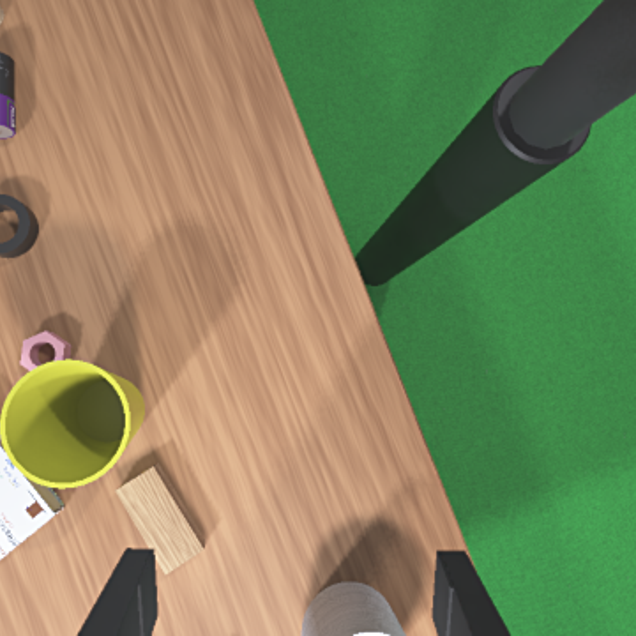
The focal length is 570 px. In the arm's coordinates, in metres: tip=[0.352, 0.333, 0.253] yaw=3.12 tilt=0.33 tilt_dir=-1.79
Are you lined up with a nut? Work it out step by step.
Nut: at (36, 343)
Spot straight below the gripper: (271, 438)
Gap right in the image ≈ -0.189 m
Gap up in the image ≈ 0.077 m
Image right, in the arm's axes = (cos(yaw), sin(yaw)) = (cos(3.12), sin(3.12)) = (-1.000, 0.022)
Image up, in the arm's axes = (-sin(yaw), cos(yaw)) = (-0.022, -1.000)
Move = gap right × image right + gap up × image up = -0.189 × (-1.000, 0.022) + 0.077 × (-0.022, -1.000) = (0.187, -0.081) m
New position = tip + move = (0.352, 0.333) + (0.187, -0.081) = (0.539, 0.252) m
Distance to move = √(0.187² + (-0.081)²) = 0.204 m
Lined up (within 0.02 m)? 0.204 ≥ 0.02, so no
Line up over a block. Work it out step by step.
Block: at (161, 518)
Spot straight below the gripper: (271, 438)
Gap right in the image ≈ -0.085 m
Gap up in the image ≈ -0.059 m
Image right, in the arm's axes = (cos(yaw), sin(yaw)) = (cos(3.12), sin(3.12)) = (-1.000, 0.022)
Image up, in the arm's axes = (-sin(yaw), cos(yaw)) = (-0.022, -1.000)
Move = gap right × image right + gap up × image up = -0.085 × (-1.000, 0.022) + (-0.059) × (-0.022, -1.000) = (0.086, 0.057) m
New position = tip + move = (0.352, 0.333) + (0.086, 0.057) = (0.438, 0.390) m
Distance to move = √(0.086² + 0.057²) = 0.103 m
Lined up before moving (within 0.02 m)? 0.103 ≥ 0.02, so no
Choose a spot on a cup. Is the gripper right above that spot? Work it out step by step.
Cup: at (69, 423)
Spot straight below the gripper: (271, 438)
Gap right in the image ≈ -0.158 m
Gap up in the image ≈ 0.015 m
Image right, in the arm's axes = (cos(yaw), sin(yaw)) = (cos(3.12), sin(3.12)) = (-1.000, 0.022)
Image up, in the arm's axes = (-sin(yaw), cos(yaw)) = (-0.022, -1.000)
Move = gap right × image right + gap up × image up = -0.158 × (-1.000, 0.022) + 0.015 × (-0.022, -1.000) = (0.158, -0.018) m
New position = tip + move = (0.352, 0.333) + (0.158, -0.018) = (0.510, 0.315) m
Distance to move = √(0.158² + (-0.018)²) = 0.159 m
Lined up (within 0.02 m)? 0.159 ≥ 0.02, so no
